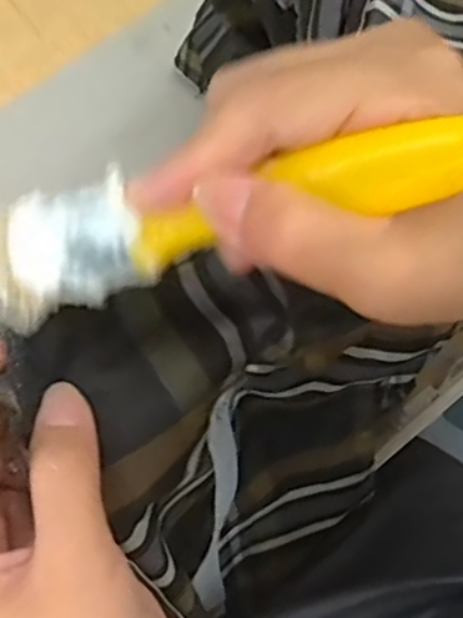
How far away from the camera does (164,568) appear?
0.854 feet

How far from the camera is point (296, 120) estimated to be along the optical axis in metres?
0.175

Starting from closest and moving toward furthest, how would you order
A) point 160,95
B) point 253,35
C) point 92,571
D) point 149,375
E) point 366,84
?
point 366,84, point 92,571, point 149,375, point 253,35, point 160,95

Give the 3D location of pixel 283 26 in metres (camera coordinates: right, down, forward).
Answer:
(0.030, -0.159, 0.422)

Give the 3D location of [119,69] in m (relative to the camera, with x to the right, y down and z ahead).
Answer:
(-0.094, -0.201, 0.638)

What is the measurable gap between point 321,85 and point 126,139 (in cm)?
47.1

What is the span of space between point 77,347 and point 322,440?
0.202 m

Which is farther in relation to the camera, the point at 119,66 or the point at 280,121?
the point at 119,66

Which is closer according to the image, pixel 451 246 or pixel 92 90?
pixel 451 246

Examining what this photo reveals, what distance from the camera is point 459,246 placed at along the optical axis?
186 mm

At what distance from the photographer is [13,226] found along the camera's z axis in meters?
0.218

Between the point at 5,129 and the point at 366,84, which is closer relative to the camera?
the point at 366,84

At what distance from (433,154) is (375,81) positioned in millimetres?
22

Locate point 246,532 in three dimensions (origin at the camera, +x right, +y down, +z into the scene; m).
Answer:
(0.008, 0.126, 0.407)

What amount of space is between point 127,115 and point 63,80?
0.228 ft

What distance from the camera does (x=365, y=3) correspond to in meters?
0.370

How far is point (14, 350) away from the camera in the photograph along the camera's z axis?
0.725 feet

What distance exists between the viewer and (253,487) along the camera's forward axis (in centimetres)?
38.9

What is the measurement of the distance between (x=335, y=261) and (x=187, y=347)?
90 mm

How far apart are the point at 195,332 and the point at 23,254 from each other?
64mm

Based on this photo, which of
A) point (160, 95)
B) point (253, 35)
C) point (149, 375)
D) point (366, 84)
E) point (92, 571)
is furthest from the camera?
point (160, 95)

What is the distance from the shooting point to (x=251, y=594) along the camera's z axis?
1.425 feet

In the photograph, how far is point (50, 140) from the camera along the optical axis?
2.060 feet
